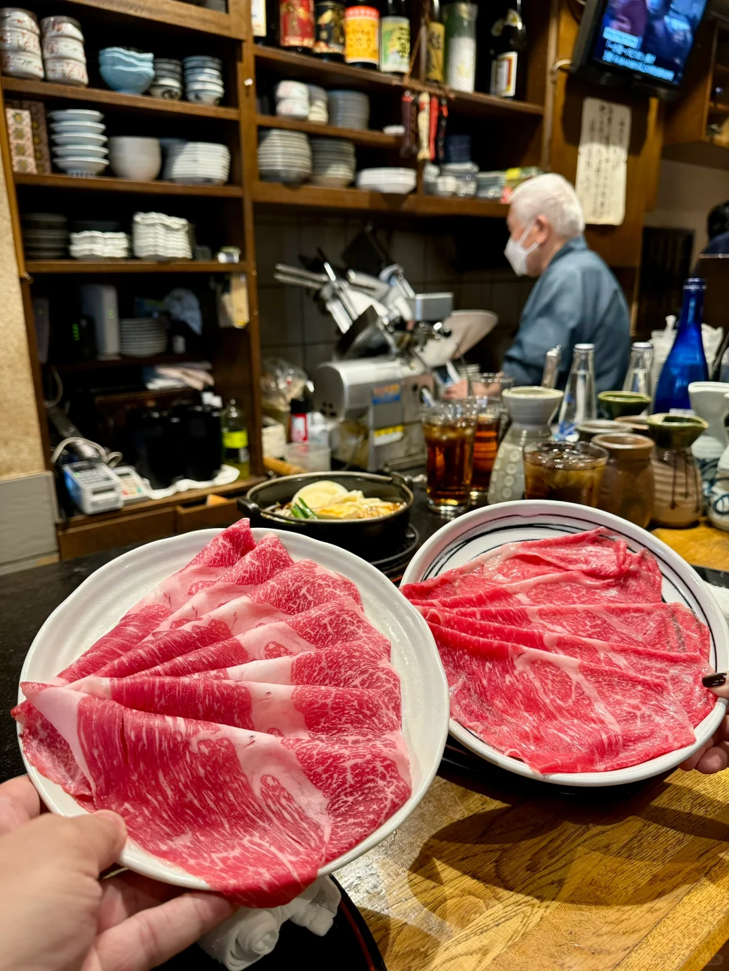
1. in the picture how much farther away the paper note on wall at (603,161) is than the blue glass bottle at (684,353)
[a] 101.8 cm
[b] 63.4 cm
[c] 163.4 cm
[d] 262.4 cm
a
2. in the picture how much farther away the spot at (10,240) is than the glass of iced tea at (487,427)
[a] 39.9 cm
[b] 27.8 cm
b
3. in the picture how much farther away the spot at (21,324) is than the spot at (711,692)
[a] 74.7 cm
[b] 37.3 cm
a
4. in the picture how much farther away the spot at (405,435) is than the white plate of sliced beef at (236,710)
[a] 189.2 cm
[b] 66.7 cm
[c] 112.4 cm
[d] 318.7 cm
c
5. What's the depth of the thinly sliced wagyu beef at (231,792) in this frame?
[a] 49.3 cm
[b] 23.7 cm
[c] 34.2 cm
a
